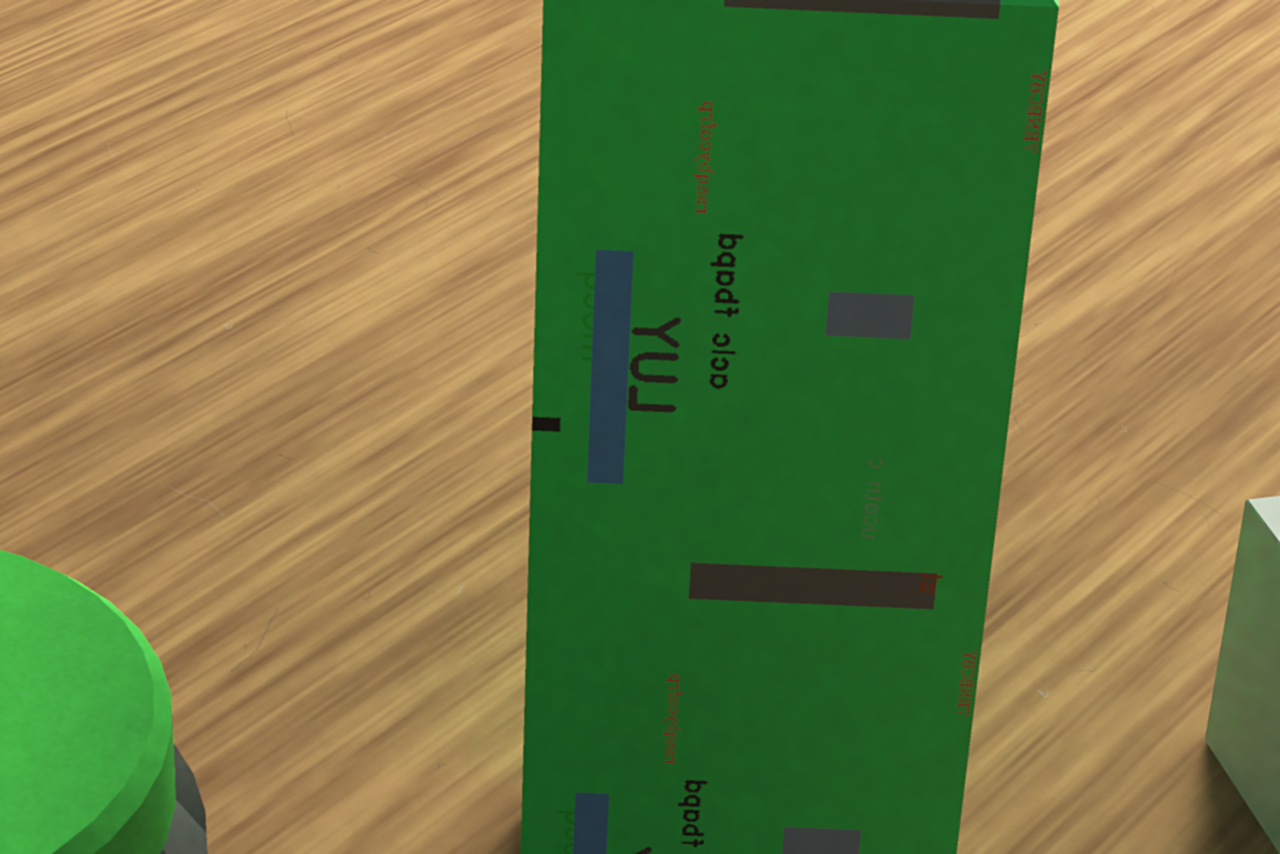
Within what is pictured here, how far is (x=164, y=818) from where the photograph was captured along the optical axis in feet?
1.19

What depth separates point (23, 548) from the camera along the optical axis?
2.096 feet

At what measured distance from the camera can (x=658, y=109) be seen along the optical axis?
1.384 feet

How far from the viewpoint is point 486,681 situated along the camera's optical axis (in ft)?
1.99

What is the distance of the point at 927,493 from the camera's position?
1.489ft

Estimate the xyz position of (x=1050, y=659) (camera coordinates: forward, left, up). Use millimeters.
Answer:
(621, -81, -46)

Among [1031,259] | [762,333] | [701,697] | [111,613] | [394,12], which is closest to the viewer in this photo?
[111,613]

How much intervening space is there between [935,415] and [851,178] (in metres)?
0.04

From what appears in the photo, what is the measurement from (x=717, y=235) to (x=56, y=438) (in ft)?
0.92

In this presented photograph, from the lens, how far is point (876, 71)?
418 millimetres

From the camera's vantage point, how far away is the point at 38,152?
0.79 meters

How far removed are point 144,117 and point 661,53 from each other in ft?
1.34

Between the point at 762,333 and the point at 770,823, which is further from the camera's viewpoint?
the point at 770,823

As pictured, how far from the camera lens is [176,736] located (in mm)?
589

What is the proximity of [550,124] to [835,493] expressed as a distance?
71 millimetres

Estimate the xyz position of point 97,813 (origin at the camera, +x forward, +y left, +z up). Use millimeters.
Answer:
(347, 60, -43)

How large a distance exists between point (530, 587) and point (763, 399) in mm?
47

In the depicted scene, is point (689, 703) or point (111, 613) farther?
point (689, 703)

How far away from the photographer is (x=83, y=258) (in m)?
0.74

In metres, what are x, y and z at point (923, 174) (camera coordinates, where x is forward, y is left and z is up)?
(0.426, -0.038, 0.034)

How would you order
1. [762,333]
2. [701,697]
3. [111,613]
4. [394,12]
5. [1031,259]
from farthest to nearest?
[394,12] → [1031,259] → [701,697] → [762,333] → [111,613]

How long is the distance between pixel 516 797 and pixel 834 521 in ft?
0.47

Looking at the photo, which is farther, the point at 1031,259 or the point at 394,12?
the point at 394,12
